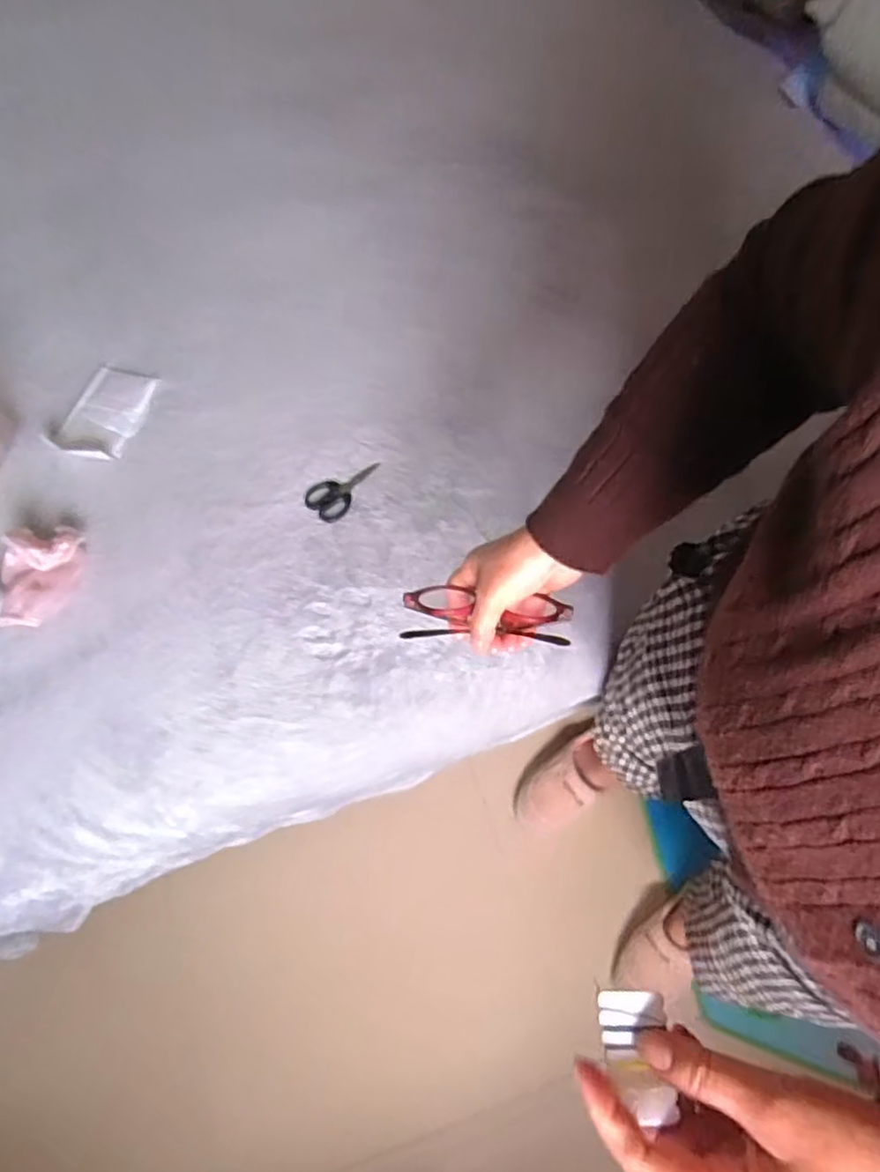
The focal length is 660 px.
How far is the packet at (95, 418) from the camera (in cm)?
96.0
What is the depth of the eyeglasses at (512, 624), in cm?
53.8
